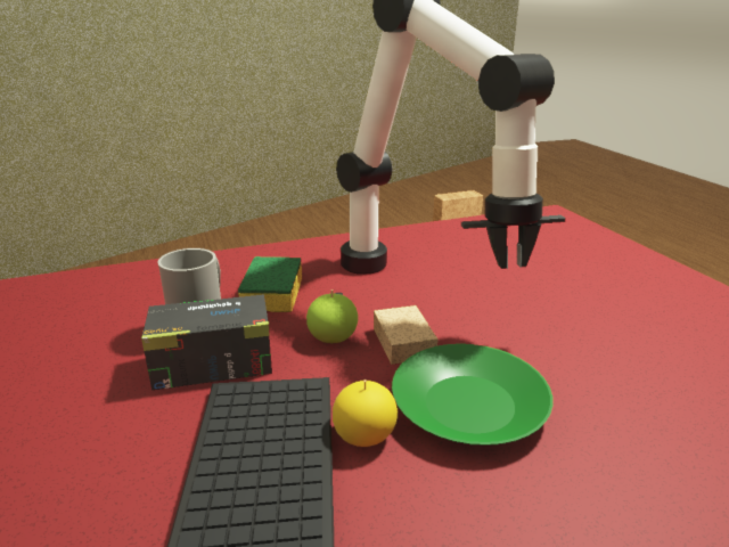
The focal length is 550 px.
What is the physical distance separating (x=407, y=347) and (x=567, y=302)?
0.304 metres

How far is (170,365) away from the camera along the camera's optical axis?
63.7 centimetres

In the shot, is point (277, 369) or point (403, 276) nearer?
point (277, 369)

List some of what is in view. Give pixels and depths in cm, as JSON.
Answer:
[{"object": "sponge", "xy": [273, 282], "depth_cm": 81.1}, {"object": "box", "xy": [402, 333], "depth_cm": 69.8}, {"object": "plate", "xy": [472, 393], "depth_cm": 62.8}]

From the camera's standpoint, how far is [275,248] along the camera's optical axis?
1.009m

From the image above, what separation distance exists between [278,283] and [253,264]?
3.00 inches

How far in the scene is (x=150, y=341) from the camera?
62.0cm

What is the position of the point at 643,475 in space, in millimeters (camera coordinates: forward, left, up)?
(518, -270, -197)

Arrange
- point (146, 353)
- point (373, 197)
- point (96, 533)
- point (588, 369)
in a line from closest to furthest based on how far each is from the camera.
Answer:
point (96, 533) → point (146, 353) → point (588, 369) → point (373, 197)

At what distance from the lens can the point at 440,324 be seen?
774mm

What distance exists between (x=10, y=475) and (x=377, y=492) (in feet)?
1.100

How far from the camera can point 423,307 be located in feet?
2.685

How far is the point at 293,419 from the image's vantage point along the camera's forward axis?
1.881ft

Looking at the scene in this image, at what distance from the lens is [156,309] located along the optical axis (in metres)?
0.671

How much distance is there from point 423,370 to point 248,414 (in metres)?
0.202

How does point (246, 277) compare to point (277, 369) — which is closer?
point (277, 369)

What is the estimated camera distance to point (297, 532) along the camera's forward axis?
0.452 m

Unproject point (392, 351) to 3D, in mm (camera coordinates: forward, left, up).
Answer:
(679, -35, -96)
